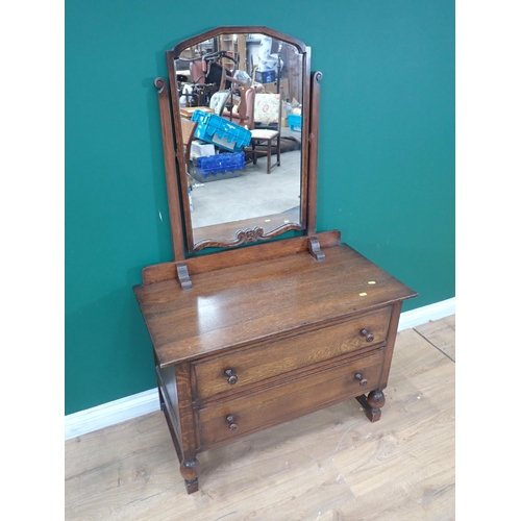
[request] With the gripper opened to 180 cm, will the dressing chest at pixel (x=259, y=292) fit between the fingers? Return a boolean.
[reply] true
[request] What is the real-world size of the mirror glass at its longest?
[reply] Tip to tip, the mirror glass measures about 68 cm.
[request] Is the breadth of the mirror frame smaller than 70 cm? Return a boolean.
[reply] true
[request] narrower than 70 cm, the mirror glass? Return a boolean.
[reply] true
